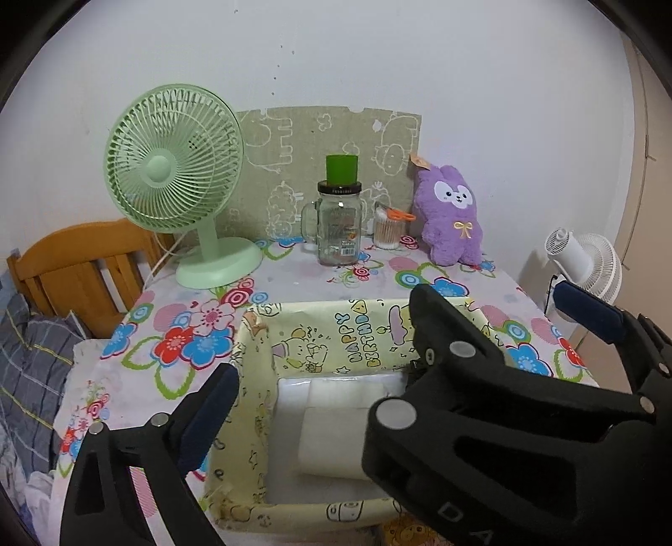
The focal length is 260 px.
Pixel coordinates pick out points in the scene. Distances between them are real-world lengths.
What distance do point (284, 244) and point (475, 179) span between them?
476 millimetres

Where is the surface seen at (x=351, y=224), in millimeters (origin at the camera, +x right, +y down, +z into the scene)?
(21, -112, 408)

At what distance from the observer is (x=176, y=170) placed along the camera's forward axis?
0.801ft

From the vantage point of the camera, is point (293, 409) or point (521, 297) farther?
point (521, 297)

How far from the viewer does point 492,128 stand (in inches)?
17.40

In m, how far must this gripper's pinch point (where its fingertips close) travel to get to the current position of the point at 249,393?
0.074

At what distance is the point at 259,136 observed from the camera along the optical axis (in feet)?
1.396

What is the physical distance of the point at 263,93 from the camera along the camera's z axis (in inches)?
14.68

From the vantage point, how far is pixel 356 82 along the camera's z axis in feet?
1.249

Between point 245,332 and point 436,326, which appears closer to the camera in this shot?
point 436,326

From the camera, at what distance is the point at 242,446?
0.415 ft

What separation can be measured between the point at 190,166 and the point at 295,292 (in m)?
0.236

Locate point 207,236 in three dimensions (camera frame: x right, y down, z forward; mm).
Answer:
(-230, -100, 405)

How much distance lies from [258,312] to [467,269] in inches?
16.24

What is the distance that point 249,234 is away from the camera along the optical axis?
1.779ft

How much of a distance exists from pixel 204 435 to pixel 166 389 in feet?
0.718

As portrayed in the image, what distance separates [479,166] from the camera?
50.0 cm

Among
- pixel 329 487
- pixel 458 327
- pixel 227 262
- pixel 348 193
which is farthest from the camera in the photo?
pixel 227 262

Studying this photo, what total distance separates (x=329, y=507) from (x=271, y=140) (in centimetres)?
54.3

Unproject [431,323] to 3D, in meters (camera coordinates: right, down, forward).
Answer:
(0.031, 0.010, 0.083)

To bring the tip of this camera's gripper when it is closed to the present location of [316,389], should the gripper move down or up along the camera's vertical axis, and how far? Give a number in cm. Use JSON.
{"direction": "down", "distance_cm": 4.9}

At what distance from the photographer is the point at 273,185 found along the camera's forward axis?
0.489 meters

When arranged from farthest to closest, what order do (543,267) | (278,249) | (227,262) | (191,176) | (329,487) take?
(543,267) > (278,249) > (227,262) > (191,176) > (329,487)

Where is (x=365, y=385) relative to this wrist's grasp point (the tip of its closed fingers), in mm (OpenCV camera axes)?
(23, 46, 87)

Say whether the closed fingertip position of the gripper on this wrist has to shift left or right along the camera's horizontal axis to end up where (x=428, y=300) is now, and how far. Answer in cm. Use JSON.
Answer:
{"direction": "right", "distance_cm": 3.3}

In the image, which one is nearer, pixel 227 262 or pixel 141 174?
pixel 141 174

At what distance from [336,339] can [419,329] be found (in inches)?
5.38
